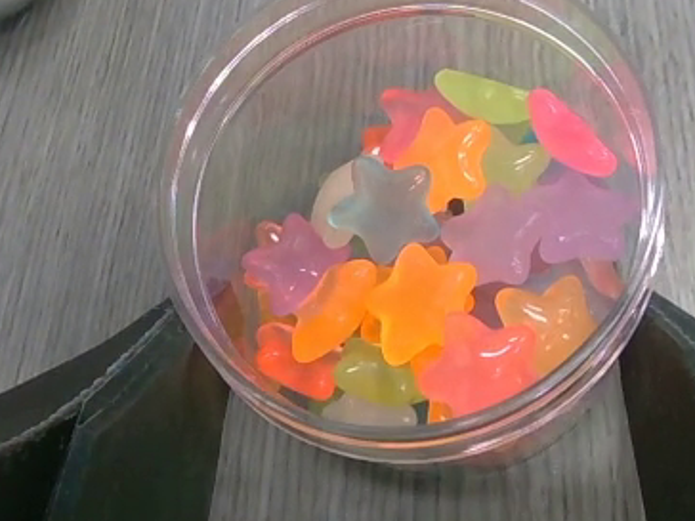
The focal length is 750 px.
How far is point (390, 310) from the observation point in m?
0.121

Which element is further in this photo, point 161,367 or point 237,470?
point 237,470

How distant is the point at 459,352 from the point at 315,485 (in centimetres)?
6.0

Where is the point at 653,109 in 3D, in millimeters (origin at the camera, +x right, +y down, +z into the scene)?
(75, -37, 174)

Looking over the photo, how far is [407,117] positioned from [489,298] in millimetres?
36

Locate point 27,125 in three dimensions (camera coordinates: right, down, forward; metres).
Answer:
(-0.090, -0.039, 0.223)

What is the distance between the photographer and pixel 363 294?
4.85 inches

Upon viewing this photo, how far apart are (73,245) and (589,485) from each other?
0.139 meters

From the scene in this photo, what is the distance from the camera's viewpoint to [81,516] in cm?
8.7

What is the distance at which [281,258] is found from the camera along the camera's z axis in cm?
13.2

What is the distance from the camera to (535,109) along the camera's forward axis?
0.420ft

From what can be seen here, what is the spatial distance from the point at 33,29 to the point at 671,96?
18.9 cm

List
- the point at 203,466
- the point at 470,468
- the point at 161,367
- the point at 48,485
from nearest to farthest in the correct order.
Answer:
the point at 48,485 → the point at 161,367 → the point at 203,466 → the point at 470,468

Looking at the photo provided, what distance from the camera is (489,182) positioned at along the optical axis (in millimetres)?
125

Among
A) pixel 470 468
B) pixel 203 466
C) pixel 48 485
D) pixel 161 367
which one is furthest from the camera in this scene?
pixel 470 468

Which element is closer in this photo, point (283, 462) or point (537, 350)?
point (537, 350)

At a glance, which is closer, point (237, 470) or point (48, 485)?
point (48, 485)

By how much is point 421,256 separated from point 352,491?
0.203 ft

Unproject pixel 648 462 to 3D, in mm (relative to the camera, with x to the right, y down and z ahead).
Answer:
(50, 34, 122)

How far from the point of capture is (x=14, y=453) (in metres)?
0.075

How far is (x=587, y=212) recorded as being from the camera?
0.120m

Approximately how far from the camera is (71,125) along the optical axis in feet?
0.719

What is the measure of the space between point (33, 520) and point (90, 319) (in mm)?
120
